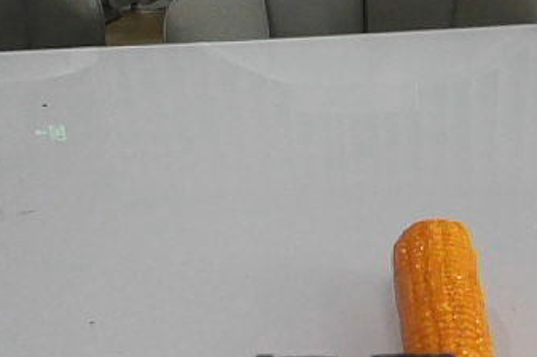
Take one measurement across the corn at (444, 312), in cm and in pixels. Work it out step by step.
Actual span ≈ 4.0 cm
Edges: (401, 320), (484, 305)
Span in the image = √((484 - 401)² + (320 - 305)²) = 84 px
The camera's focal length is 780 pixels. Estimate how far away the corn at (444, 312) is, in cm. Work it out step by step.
Distance from the camera = focal length × actual span / span in the image = 780 × 4.0 / 84 = 37.1 cm
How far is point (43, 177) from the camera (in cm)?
59.4
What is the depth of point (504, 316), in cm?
41.5
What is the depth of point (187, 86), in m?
0.756
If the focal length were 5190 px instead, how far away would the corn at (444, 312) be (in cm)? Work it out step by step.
Distance from the camera = focal length × actual span / span in the image = 5190 × 4.0 / 84 = 247.1 cm
